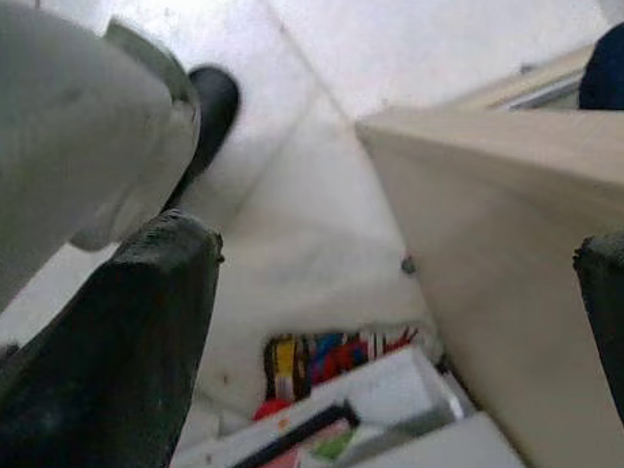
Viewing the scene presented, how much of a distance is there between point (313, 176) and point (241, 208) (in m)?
0.089

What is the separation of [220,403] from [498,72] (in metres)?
0.498

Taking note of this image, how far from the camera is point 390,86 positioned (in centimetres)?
60.8

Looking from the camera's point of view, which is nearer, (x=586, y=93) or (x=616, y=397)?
(x=616, y=397)

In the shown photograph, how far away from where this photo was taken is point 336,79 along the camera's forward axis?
0.605 metres

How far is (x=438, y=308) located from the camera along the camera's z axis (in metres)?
0.552

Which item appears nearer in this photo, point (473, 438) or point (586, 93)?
point (586, 93)

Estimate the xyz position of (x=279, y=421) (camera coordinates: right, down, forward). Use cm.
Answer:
(-3.6, 20.9, 63.1)

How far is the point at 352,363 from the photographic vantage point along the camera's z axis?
0.659 meters

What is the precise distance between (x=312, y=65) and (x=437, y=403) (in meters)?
0.377

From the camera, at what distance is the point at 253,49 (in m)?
0.595

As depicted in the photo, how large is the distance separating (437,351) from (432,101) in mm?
284

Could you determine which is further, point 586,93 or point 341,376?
point 341,376

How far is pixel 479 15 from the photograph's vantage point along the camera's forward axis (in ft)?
1.945

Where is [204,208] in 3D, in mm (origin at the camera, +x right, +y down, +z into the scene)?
(-120, -28, 632)

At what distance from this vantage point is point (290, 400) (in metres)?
0.650

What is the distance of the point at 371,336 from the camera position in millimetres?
663
